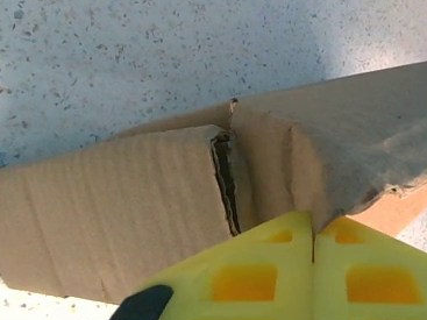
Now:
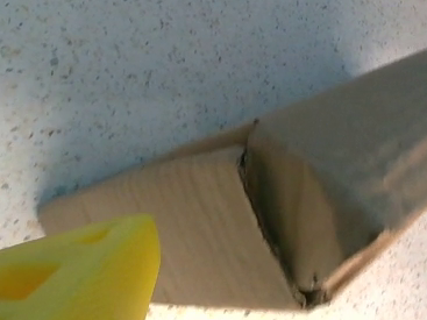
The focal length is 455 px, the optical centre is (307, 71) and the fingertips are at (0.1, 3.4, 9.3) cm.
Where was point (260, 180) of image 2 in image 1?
[235, 164]
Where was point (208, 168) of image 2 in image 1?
[176, 145]
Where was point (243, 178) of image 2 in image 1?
[216, 160]
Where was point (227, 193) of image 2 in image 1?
[193, 175]
